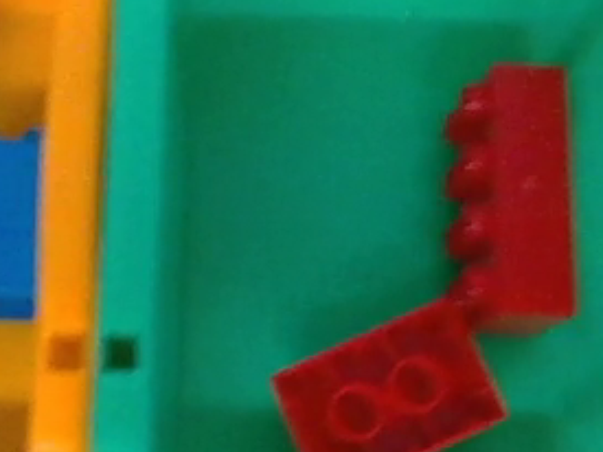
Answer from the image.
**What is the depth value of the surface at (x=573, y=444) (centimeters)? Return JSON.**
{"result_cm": 21.4}

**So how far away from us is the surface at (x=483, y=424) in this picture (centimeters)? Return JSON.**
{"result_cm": 19.8}

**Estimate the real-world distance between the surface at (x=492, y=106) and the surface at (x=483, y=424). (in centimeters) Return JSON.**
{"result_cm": 7.8}

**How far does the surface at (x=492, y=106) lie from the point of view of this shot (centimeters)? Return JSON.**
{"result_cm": 21.7}

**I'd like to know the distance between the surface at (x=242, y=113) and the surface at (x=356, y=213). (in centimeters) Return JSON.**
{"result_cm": 4.3}

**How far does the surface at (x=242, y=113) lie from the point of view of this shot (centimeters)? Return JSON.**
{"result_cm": 24.4}

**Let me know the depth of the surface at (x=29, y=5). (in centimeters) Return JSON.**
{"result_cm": 24.3}

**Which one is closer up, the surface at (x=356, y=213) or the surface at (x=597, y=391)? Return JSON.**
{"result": "surface at (x=597, y=391)"}

